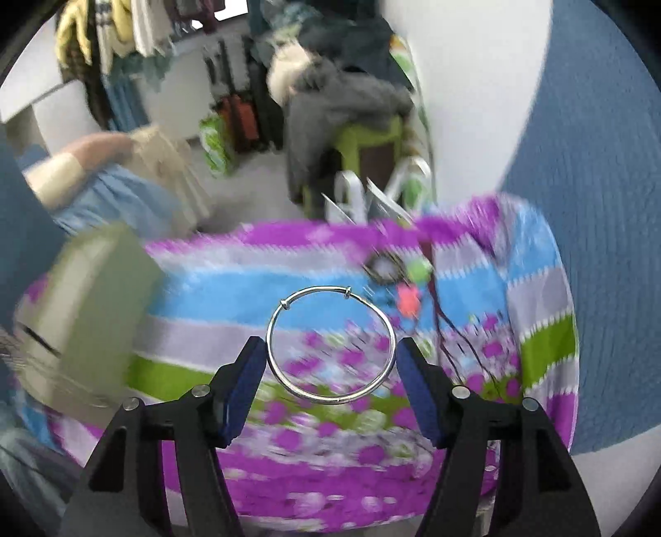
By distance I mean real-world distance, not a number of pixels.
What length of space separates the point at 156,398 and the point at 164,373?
0.103 ft

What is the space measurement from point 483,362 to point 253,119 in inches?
65.91

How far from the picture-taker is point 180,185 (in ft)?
2.411

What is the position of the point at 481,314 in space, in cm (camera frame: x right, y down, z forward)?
(17.6, 4.6, 25.2)

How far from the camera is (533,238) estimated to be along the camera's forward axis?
20.9 centimetres

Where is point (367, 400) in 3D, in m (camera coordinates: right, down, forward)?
(0.035, 0.114, 0.209)

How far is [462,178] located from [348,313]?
0.487 meters

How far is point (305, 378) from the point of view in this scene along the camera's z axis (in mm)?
223

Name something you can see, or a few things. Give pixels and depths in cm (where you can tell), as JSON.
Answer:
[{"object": "dark patterned ring", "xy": [384, 267]}, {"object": "flowered purple cloth", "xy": [331, 475], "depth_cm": 16.3}, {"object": "thin silver bangle", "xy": [331, 397]}]

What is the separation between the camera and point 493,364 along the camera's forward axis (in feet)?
0.710

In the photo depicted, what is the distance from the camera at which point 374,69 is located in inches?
24.26

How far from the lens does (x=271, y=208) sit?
1.101m

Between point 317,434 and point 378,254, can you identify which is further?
point 378,254

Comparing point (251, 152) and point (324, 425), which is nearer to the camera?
point (324, 425)

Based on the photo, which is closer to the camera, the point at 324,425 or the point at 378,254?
the point at 324,425

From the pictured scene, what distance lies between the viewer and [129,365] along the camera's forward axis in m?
0.225

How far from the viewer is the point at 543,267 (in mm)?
202

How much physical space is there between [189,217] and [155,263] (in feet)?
2.045
